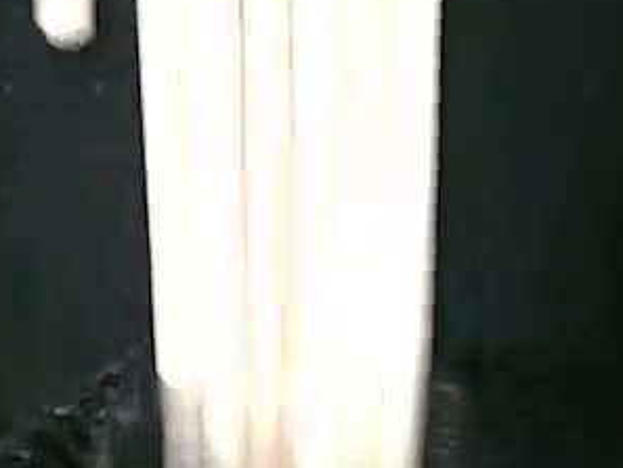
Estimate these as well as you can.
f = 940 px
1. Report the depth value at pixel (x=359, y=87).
Estimated at 11.2 cm.
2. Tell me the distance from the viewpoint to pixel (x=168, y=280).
Around 11.8 cm.
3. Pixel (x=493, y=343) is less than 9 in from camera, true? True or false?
True.
